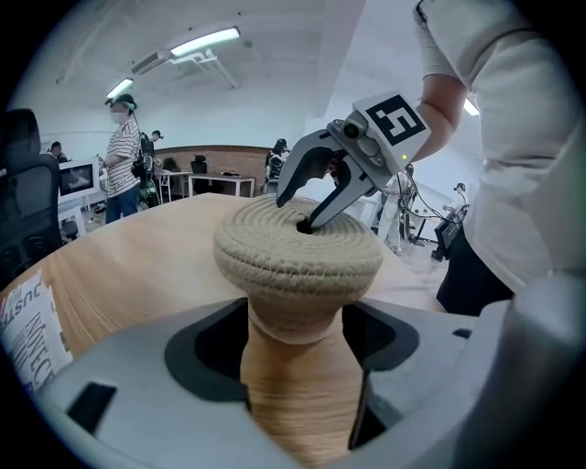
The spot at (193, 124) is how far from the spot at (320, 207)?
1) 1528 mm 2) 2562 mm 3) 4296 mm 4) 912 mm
3) 4296 mm
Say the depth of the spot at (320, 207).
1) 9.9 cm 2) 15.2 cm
2) 15.2 cm
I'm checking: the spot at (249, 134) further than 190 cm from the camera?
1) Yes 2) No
1) Yes
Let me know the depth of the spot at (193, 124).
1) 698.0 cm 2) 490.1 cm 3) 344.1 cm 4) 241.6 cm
4) 241.6 cm
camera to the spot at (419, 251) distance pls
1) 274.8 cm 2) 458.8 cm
1) 274.8 cm
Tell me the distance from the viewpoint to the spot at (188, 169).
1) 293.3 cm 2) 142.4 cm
1) 293.3 cm
